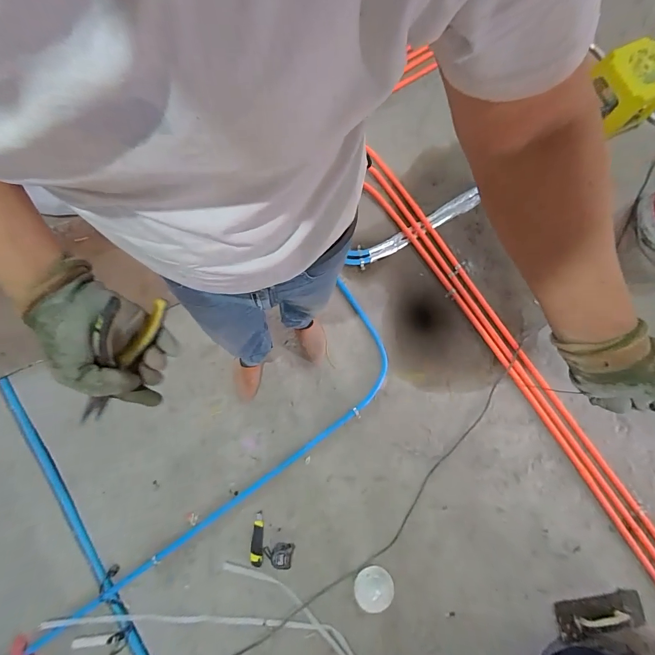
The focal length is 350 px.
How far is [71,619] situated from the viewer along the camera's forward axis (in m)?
1.085

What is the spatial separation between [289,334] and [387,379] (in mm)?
396

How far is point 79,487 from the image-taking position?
1149 mm

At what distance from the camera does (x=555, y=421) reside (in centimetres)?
123.6

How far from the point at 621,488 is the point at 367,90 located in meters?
1.581

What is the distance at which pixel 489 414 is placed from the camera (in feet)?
4.119

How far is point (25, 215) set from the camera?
321mm

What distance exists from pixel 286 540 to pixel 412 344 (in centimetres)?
80.0

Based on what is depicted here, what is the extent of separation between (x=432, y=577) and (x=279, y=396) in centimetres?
77.9

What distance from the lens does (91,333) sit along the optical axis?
0.334 meters

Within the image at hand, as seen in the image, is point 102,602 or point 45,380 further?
point 45,380

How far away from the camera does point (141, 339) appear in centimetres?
38.9

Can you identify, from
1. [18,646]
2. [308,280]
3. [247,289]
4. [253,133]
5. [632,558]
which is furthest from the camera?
[632,558]

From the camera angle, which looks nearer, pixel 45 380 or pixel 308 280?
pixel 308 280

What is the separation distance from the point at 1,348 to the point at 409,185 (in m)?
1.668

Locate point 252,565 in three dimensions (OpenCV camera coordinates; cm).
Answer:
(-24.1, 76.6, 112.2)

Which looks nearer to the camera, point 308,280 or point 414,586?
point 308,280

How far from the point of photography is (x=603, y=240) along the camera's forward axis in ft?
0.922

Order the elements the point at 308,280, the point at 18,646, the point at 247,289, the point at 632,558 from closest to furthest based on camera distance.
the point at 247,289, the point at 308,280, the point at 18,646, the point at 632,558

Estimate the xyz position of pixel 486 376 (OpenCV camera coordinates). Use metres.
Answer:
(0.581, 0.178, 1.274)

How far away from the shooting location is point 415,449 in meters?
1.219

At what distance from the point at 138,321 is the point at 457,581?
129.8 centimetres

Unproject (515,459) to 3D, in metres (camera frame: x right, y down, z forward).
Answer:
(0.668, 0.468, 1.237)
